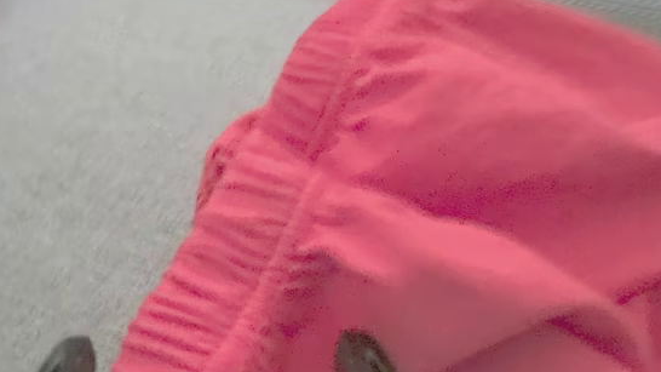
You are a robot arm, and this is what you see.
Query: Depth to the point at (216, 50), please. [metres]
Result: 0.280 meters
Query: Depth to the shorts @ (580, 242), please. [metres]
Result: 0.140 meters
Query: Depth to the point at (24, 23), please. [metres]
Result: 0.302 meters
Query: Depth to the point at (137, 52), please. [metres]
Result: 0.275 meters
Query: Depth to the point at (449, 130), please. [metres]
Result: 0.142 meters
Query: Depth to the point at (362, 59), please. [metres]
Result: 0.154 meters
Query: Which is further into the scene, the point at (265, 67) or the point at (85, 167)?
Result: the point at (265, 67)
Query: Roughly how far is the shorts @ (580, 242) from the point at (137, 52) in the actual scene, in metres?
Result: 0.208 meters
